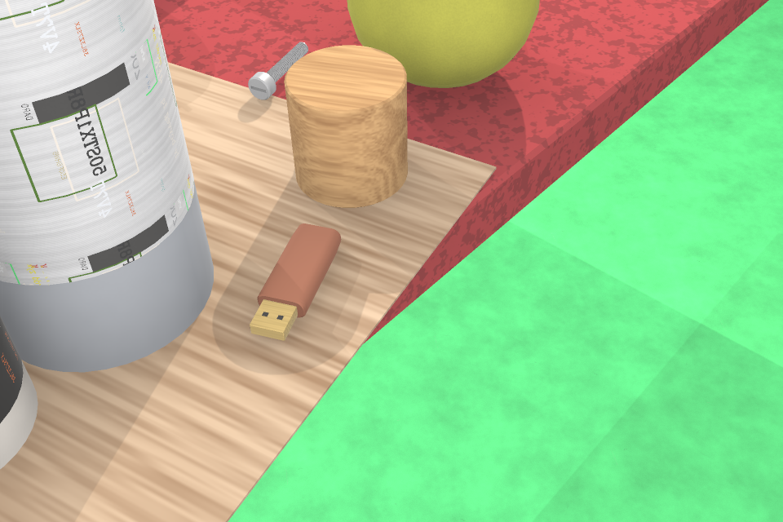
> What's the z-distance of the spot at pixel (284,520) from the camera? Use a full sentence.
From where the picture was taken, the spot at pixel (284,520) is about 1.110 metres away.
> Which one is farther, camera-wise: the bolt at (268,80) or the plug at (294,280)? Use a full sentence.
Comparing the bolt at (268,80) with the plug at (294,280), the object at greater depth is the bolt.
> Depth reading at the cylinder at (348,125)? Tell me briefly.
The scene depth at the cylinder at (348,125) is 0.309 metres.
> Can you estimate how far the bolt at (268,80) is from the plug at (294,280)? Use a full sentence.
The straight-line distance between the plug at (294,280) and the bolt at (268,80) is 0.123 metres.
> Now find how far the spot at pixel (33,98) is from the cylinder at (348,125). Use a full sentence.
The direct distance between the cylinder at (348,125) and the spot at pixel (33,98) works out to 0.120 metres.
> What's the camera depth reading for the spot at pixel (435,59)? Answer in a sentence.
The camera's distance to the spot at pixel (435,59) comes out to 0.358 metres.
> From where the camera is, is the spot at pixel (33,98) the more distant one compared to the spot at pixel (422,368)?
Nope
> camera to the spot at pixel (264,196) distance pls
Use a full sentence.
The scene depth at the spot at pixel (264,196) is 0.343 metres.
